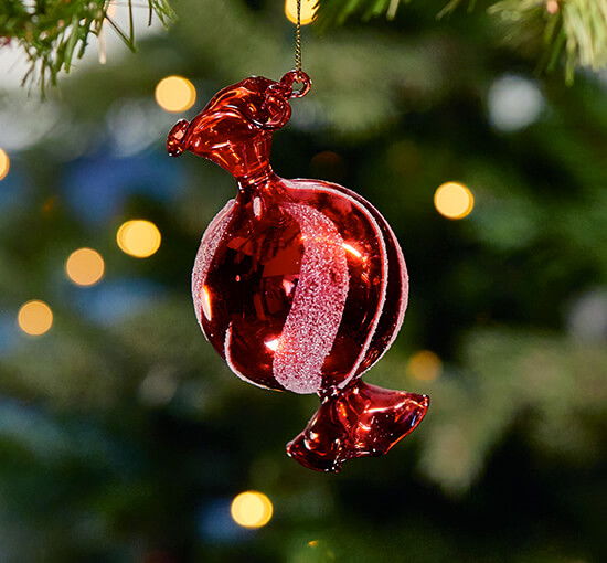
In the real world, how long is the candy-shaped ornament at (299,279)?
0.120 metres
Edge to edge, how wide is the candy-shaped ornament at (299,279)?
0.065 metres
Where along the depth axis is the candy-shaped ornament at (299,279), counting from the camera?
0.369 metres
